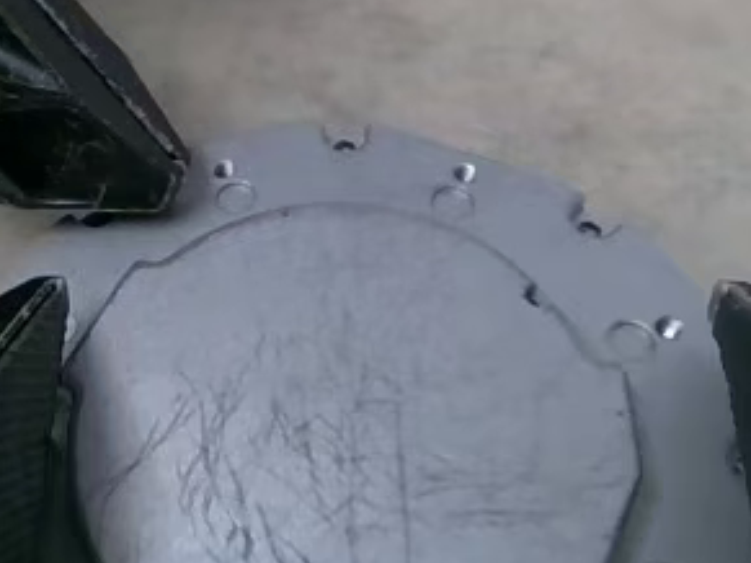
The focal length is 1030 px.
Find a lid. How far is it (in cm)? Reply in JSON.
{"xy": [357, 437], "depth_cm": 9.6}
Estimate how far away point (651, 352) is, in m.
0.10
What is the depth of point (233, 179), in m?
0.12
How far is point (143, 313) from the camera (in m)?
0.11
